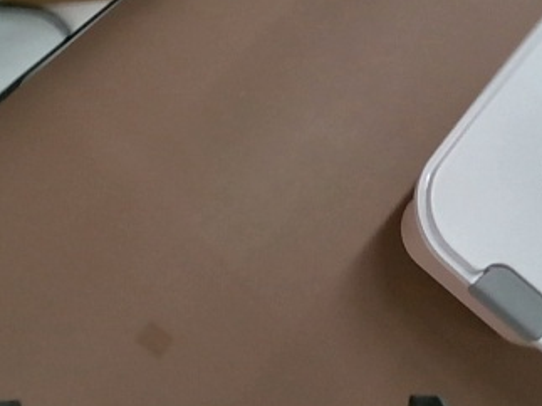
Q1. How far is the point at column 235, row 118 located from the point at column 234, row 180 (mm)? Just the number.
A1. 67

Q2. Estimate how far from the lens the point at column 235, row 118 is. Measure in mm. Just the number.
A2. 682

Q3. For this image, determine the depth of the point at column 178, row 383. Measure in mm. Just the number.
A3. 621

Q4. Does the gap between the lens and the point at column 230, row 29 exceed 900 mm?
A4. No.

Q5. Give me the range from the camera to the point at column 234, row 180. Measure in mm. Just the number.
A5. 668

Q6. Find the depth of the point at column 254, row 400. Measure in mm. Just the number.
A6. 627

